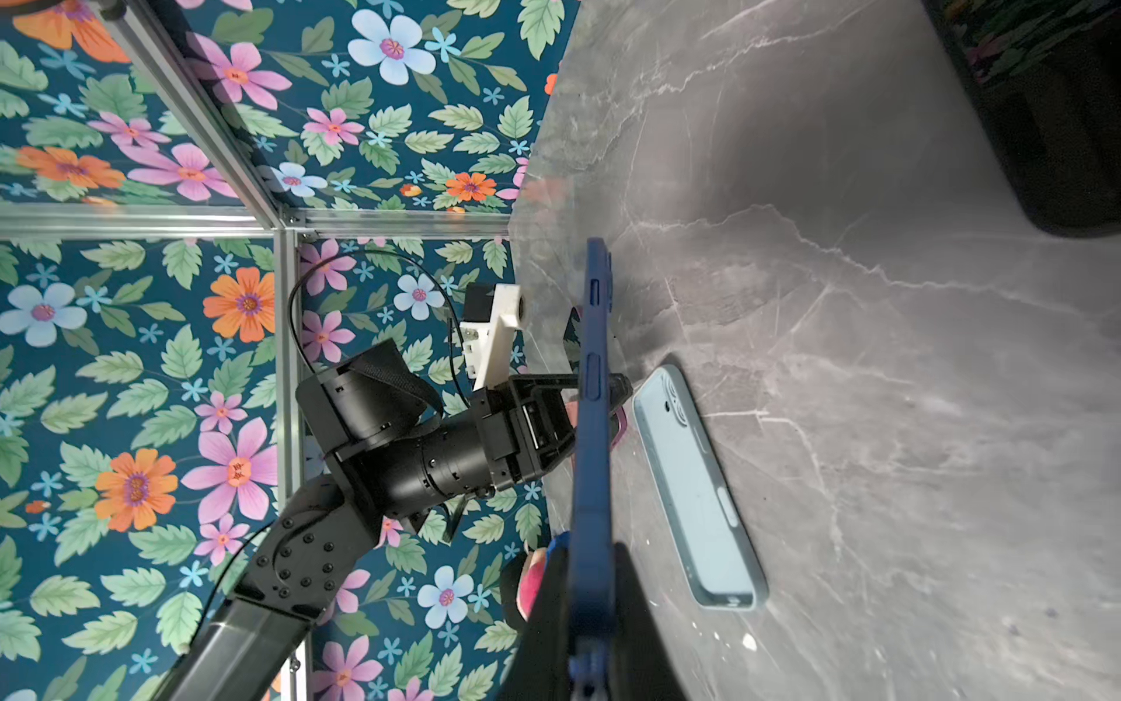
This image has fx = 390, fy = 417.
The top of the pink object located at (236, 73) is 0.365 metres above the tabletop.
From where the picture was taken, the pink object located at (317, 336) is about 0.688 metres away.
